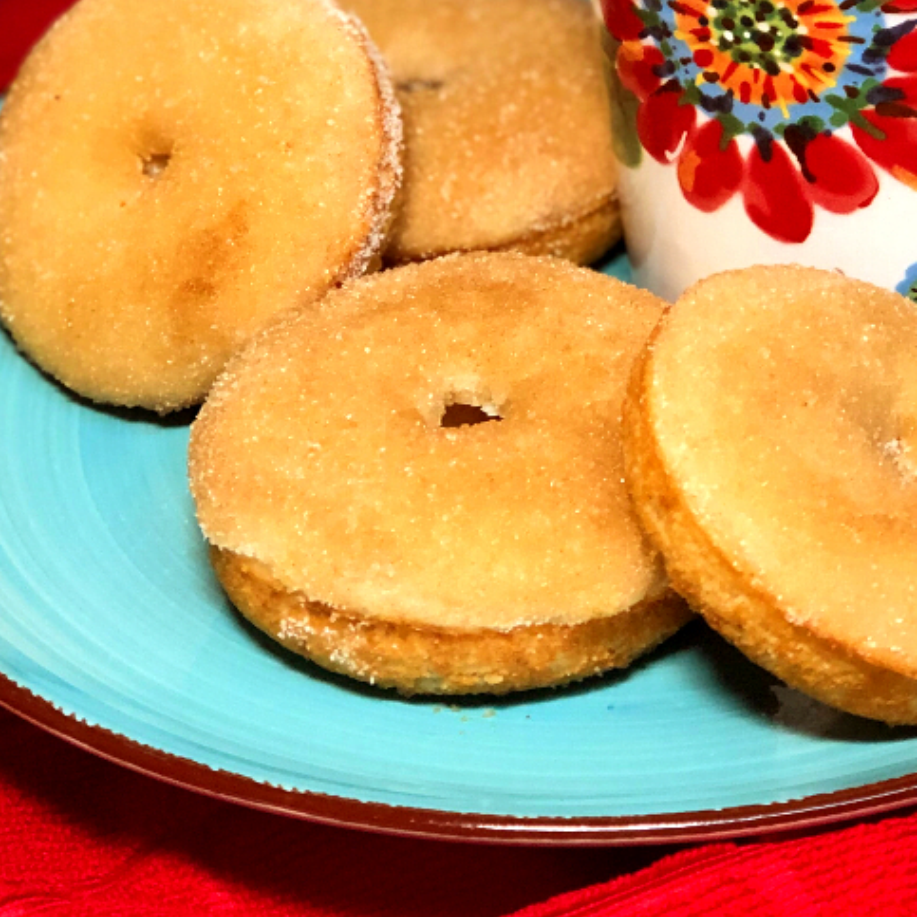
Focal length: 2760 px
What's the baked donut at <437, 485>'s width?
(a) 7.6 centimetres
(b) 12.8 centimetres
Answer:
a
What's the camera depth reading for the baked donut at <437, 485>?
(a) 26.9 centimetres
(b) 15.1 centimetres
(c) 48.0 centimetres
(d) 85.7 centimetres
Answer:
c
